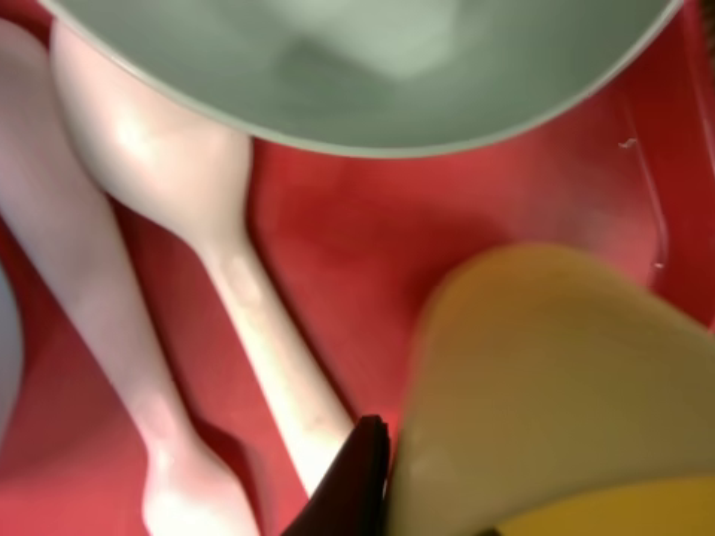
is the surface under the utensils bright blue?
no, the surface under them is red.
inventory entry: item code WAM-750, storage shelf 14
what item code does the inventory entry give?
the item code is WAM-750.
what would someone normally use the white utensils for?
scooping or stirring food
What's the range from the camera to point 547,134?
125 millimeters.
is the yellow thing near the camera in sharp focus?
no, it looks soft and blurry.
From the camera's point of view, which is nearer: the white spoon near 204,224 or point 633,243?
The white spoon near 204,224.
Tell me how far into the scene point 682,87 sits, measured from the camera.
115 millimeters.
